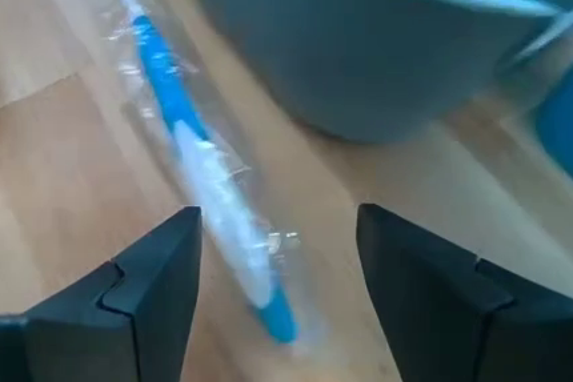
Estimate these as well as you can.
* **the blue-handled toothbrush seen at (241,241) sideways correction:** left 1.2 centimeters
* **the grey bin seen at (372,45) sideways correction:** right 1.5 centimeters
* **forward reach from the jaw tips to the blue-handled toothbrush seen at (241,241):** 0.7 centimeters
